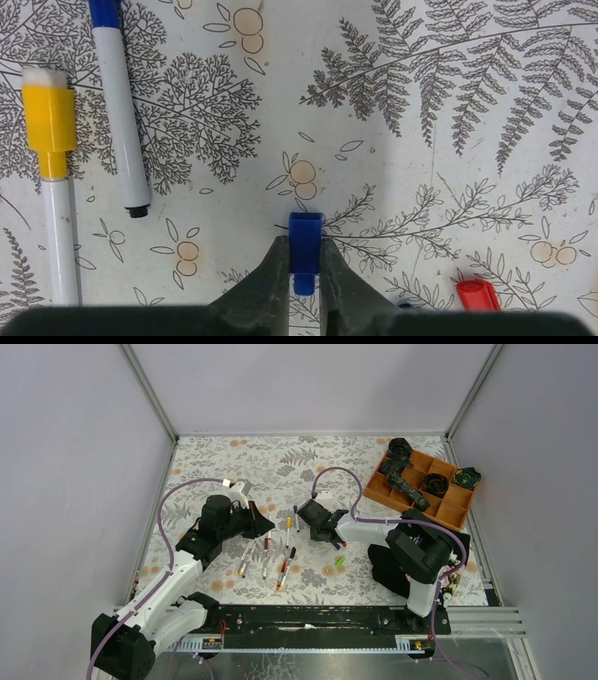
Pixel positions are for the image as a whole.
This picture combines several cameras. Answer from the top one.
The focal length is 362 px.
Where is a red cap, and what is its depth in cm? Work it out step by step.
Position in the image: (476, 295)
Endpoints: (457, 295), (496, 295)
Span in the image = 496 - 457 = 39 px
Physical span ~ 1.6 cm
Distance from the camera = focal length * physical span / span in the image = 362 * 1.6 / 39 = 14.9 cm
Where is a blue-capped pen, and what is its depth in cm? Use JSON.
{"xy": [119, 108], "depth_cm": 13.5}
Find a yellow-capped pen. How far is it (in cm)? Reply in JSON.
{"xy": [52, 166], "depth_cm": 13.9}
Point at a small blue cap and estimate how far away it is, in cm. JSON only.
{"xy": [305, 240], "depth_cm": 14.3}
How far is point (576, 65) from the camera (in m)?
0.131
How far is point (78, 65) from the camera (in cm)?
13.9
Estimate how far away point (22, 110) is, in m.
0.144
